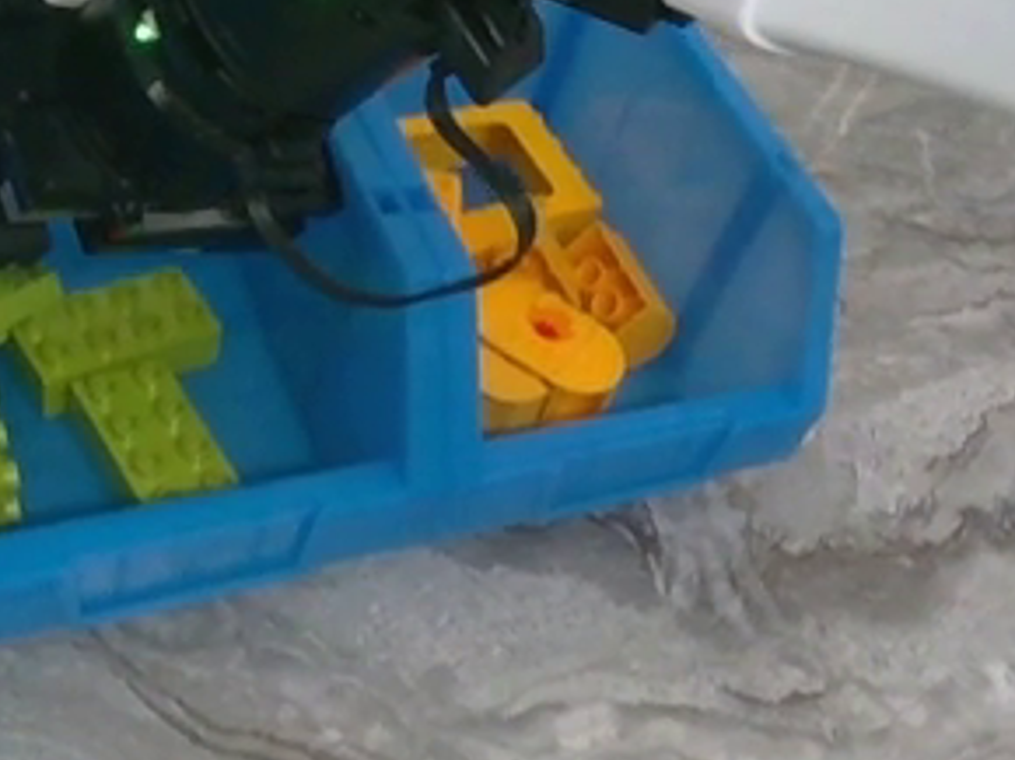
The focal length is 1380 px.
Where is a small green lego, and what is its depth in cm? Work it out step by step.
Pixel: (148, 320)
Endpoints: (27, 365), (207, 308)
Apparent size = sqrt((207 - 27)^2 + (365 - 308)^2) = 189 px
Physical size ≈ 6.3 cm
Distance = focal length * physical size / apparent size = 1380 * 6.3 / 189 = 46.0 cm
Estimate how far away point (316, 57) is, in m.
0.297
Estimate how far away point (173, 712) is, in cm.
40.9
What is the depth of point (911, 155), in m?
0.721
